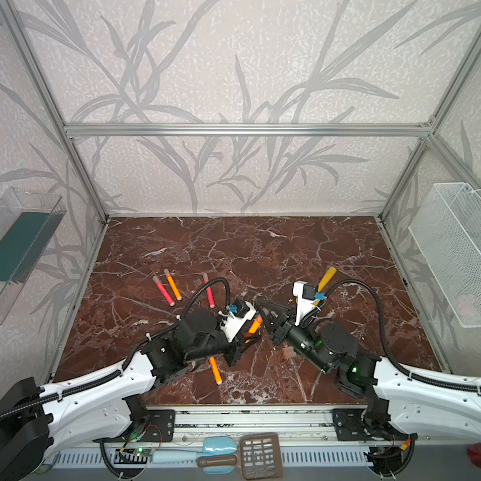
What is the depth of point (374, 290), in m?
1.015
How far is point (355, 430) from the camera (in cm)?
74.2
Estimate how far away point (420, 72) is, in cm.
85.4
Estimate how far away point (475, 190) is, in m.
0.779
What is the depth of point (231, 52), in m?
0.815
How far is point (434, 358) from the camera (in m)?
0.872
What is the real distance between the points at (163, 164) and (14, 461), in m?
0.906
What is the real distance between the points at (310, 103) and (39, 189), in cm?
87.1
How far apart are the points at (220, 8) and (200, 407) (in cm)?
103.3
